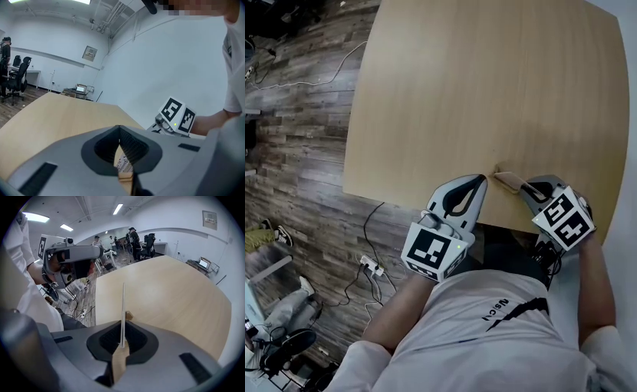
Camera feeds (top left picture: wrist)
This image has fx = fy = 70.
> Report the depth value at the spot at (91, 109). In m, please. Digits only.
0.650
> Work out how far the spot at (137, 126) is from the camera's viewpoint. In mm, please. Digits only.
649
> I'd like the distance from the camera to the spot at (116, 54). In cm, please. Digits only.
163.4
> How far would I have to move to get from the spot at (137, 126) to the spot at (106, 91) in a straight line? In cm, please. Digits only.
121.7
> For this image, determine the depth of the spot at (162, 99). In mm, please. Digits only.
581
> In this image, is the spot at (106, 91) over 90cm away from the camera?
Yes
